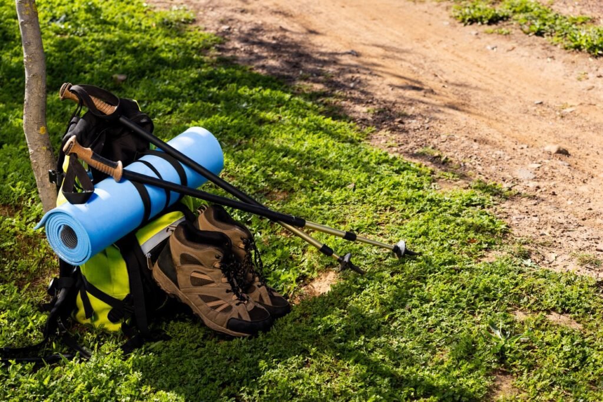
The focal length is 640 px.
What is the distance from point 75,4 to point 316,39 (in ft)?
10.7

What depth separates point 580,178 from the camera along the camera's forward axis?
18.3 feet

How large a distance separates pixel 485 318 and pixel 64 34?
635 centimetres

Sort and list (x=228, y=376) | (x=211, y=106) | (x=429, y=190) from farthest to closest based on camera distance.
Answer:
(x=211, y=106) > (x=429, y=190) > (x=228, y=376)

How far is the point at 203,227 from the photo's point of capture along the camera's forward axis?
4.06m

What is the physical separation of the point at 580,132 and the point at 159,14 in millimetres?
5403

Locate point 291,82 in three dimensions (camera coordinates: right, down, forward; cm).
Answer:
(-12, -132, 719)

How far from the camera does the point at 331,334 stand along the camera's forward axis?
4.05m

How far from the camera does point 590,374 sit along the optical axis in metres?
3.68

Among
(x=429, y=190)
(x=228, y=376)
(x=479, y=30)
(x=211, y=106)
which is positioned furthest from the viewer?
(x=479, y=30)

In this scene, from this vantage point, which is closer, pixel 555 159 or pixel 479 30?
pixel 555 159

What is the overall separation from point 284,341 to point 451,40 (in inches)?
214

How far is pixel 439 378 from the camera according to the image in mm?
3676

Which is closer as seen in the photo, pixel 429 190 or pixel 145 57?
pixel 429 190

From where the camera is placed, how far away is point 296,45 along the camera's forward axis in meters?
8.00

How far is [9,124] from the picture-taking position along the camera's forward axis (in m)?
6.34

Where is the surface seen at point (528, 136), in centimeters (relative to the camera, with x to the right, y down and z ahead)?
(218, -62, 620)

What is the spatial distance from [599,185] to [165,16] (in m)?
5.73

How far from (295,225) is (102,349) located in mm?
1426

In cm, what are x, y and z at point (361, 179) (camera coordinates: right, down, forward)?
(52, -19, 552)

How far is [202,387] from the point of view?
3707 mm

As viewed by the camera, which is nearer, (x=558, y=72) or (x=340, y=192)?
(x=340, y=192)

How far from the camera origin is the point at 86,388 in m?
3.70
